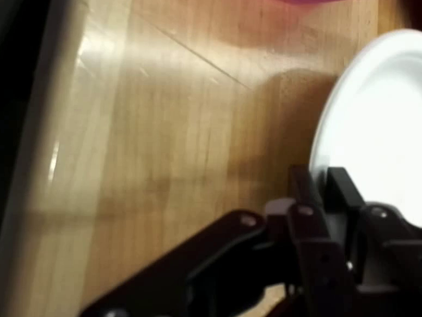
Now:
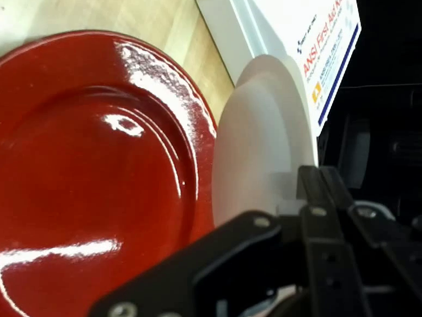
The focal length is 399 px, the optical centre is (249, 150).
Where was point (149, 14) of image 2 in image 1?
out of view
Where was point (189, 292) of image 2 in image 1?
on the gripper
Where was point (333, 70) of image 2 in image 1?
out of view
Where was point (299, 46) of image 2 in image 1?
out of view
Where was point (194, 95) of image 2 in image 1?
out of view
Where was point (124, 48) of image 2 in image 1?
out of view
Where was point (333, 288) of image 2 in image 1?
on the gripper
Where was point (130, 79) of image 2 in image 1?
out of view
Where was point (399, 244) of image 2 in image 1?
on the gripper
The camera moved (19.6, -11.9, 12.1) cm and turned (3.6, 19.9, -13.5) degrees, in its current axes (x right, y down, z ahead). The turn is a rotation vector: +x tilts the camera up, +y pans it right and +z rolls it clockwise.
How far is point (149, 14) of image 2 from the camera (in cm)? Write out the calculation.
Match in image 1: out of view, so can't triangulate
Estimated depth ~ 32.6 cm
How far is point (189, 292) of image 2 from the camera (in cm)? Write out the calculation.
Match in image 1: it moves with the camera, so can't triangulate
Estimated depth ~ 9.0 cm
